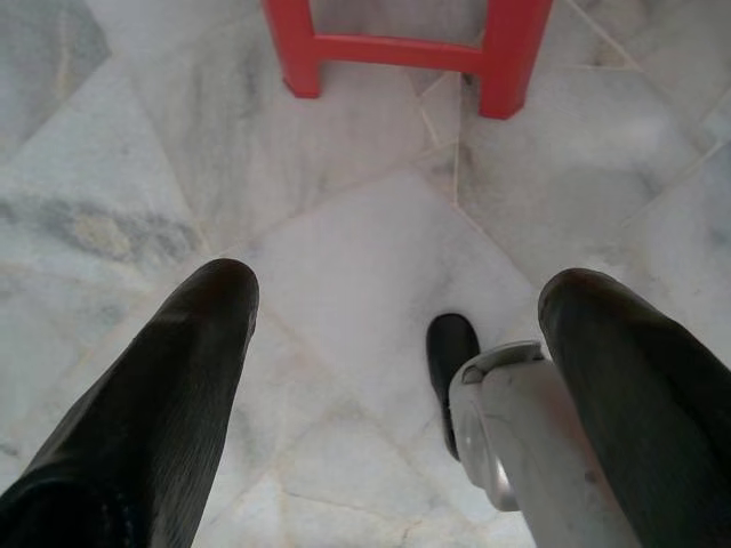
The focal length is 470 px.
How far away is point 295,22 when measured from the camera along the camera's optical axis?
507 millimetres

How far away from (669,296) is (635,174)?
171 mm

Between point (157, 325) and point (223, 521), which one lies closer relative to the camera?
point (157, 325)

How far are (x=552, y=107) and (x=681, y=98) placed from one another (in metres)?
0.17

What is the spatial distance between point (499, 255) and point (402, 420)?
26.3 centimetres

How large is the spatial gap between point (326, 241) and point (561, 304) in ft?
1.87

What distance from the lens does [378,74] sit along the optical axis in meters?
0.66

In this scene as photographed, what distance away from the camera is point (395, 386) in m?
0.64

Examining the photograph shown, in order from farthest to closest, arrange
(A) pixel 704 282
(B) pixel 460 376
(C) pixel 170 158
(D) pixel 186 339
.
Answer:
(C) pixel 170 158 > (A) pixel 704 282 > (B) pixel 460 376 > (D) pixel 186 339

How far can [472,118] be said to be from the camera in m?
0.65

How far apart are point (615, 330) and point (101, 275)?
0.76 m

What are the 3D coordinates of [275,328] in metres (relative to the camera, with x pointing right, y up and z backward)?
(-0.132, -0.078, -0.661)

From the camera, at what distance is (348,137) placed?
66.2 cm

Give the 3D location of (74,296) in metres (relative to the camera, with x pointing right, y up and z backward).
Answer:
(-0.442, -0.034, -0.695)

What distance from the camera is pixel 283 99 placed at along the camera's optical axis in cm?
67.5

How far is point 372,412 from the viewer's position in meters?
0.64

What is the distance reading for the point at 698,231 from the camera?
2.032 feet

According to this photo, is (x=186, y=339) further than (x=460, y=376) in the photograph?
No

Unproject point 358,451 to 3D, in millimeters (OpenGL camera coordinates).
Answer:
(-15, -247, -643)

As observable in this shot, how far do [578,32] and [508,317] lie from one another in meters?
0.41

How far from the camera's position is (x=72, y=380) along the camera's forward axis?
69.0 cm

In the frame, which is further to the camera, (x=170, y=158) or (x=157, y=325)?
(x=170, y=158)

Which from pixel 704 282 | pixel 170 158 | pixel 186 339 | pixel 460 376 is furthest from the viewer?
pixel 170 158
